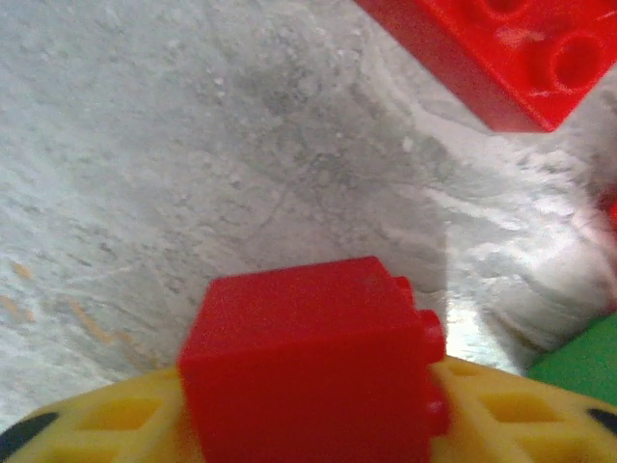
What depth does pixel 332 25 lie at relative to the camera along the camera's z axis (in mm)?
74

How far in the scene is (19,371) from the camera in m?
0.088

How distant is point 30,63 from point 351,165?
0.215ft

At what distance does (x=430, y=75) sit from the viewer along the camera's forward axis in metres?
0.078

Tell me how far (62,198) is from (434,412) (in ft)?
0.282

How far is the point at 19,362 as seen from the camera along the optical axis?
88mm

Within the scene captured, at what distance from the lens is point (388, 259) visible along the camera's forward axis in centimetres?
8.8

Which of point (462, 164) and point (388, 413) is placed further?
point (462, 164)

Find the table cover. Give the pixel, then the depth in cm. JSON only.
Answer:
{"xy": [193, 145], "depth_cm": 7.8}

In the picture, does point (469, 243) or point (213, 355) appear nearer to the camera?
point (213, 355)

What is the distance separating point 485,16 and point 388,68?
23mm

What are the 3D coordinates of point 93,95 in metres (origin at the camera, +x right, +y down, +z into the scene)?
(-0.043, -0.027, 0.074)

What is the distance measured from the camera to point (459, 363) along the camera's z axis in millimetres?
81

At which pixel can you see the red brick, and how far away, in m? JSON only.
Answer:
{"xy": [308, 367], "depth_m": 0.060}

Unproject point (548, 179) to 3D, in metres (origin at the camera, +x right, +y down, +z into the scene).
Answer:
(0.054, -0.012, 0.086)

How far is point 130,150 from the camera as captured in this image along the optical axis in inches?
3.04

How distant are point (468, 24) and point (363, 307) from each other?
1.92 inches

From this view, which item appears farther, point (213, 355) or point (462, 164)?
point (462, 164)

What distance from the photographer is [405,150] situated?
3.22 inches
